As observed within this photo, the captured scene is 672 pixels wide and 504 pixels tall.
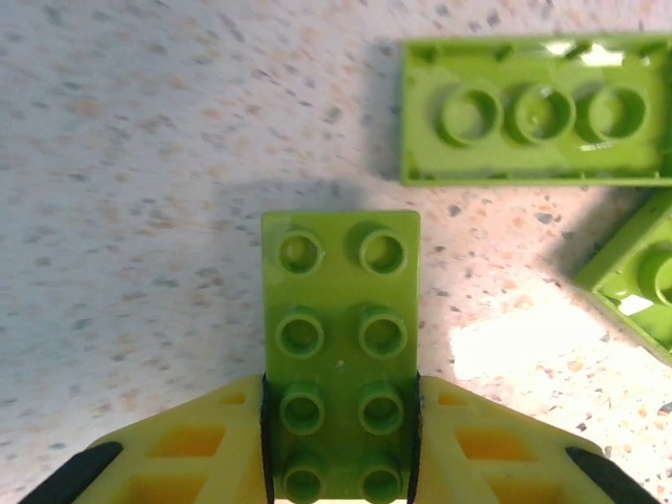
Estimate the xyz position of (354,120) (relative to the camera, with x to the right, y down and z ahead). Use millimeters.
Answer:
(5, -33, 104)

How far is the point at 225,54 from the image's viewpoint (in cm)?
10.4

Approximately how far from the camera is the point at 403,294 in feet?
0.260

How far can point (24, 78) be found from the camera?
0.107 m

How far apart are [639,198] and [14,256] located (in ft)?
0.552

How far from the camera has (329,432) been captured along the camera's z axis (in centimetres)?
8.3

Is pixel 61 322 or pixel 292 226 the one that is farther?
pixel 61 322

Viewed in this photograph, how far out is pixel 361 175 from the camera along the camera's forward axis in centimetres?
10.6

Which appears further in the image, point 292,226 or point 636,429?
point 636,429

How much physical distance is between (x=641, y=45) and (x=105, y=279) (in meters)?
0.143

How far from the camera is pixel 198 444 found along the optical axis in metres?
0.070

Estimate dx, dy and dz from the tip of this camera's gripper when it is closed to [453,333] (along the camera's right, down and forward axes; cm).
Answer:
(3.0, -1.2, 1.6)

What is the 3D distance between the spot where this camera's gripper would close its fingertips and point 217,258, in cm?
4.9

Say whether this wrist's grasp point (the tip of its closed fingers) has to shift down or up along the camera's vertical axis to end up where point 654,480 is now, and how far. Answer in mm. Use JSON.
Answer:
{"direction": "down", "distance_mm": 29}

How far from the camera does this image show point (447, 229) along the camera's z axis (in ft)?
0.349

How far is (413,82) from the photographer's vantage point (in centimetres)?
9.5

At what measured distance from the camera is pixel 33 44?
106 millimetres

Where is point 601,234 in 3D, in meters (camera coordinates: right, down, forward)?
(0.068, -0.004, 0.105)

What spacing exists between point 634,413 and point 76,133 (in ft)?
0.552

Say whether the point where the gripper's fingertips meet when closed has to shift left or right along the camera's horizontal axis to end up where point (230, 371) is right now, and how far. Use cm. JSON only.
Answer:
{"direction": "left", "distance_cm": 3.1}

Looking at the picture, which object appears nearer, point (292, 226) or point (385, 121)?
point (292, 226)

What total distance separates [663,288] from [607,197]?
0.025 meters

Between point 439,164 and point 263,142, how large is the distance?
0.045 meters

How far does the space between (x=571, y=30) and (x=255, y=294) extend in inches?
4.09

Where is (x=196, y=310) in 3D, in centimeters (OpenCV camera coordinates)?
(-3.8, 1.6, 11.2)
